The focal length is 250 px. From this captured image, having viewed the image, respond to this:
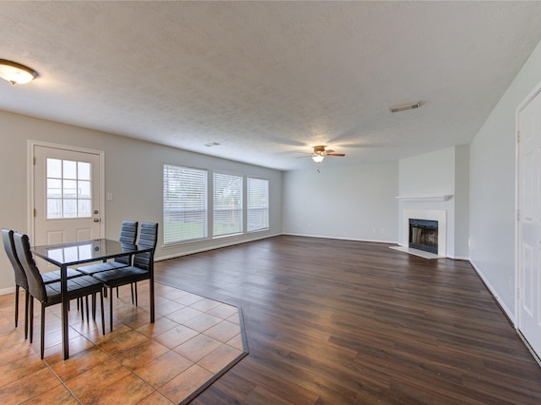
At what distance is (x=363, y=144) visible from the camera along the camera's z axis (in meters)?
5.13

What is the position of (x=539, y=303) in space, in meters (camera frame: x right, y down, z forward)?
(2.10, 0.79, 1.90)

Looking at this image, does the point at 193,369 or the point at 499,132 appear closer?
the point at 193,369

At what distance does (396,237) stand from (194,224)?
5711mm

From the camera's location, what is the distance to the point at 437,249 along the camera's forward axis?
568cm

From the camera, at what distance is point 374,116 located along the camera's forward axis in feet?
11.3

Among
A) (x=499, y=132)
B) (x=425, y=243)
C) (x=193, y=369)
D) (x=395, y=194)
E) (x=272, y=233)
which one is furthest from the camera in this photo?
(x=272, y=233)

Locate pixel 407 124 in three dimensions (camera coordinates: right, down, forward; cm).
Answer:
(210, -120, 377)

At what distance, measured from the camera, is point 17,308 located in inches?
98.2

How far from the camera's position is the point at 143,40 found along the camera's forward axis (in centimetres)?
188

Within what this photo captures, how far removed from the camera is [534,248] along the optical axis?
6.52ft

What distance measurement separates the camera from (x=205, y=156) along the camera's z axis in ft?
20.7

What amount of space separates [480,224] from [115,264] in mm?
5397

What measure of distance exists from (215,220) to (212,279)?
2.82 metres

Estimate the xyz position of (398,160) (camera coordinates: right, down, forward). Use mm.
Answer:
(3639, -1200, 6985)

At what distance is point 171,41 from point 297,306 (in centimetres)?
293

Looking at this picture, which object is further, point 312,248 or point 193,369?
point 312,248

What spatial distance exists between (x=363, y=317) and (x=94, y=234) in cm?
436

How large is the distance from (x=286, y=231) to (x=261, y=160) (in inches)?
141

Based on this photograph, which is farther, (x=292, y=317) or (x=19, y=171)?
(x=19, y=171)

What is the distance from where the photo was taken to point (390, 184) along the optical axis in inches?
287

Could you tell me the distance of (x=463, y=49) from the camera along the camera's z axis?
1943 mm

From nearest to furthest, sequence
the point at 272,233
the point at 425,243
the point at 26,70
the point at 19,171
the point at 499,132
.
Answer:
the point at 26,70 < the point at 499,132 < the point at 19,171 < the point at 425,243 < the point at 272,233
